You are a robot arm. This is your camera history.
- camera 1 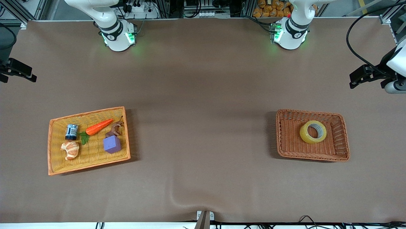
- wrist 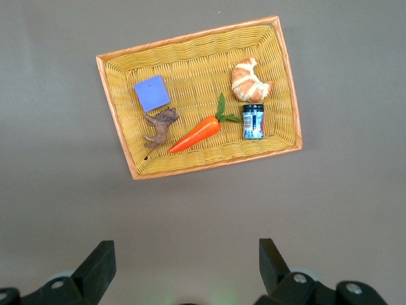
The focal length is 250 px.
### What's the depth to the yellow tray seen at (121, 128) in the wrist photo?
20.8 inches

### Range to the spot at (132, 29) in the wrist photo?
21.9 inches

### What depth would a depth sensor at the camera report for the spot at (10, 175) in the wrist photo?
24.1 inches

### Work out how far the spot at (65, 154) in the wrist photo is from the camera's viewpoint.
23.7 inches

